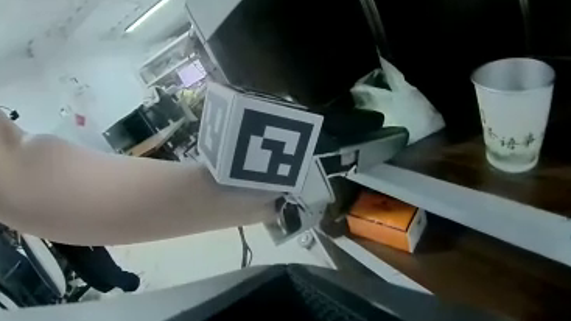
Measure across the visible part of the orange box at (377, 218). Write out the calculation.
Actual size ≈ 15.4 cm
Edge pixels: (349, 209), (422, 233)
Apparent size = sqrt((422 - 349)^2 + (233 - 209)^2) = 77 px
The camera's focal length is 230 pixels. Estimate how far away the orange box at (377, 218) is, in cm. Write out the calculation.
Distance = focal length * actual size / apparent size = 230 * 15.4 / 77 = 46.0 cm
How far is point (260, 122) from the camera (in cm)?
14.7
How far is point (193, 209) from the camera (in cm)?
18.2
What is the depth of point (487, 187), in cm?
16.7
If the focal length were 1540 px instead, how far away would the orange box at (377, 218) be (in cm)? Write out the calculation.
Distance = focal length * actual size / apparent size = 1540 * 15.4 / 77 = 308.0 cm
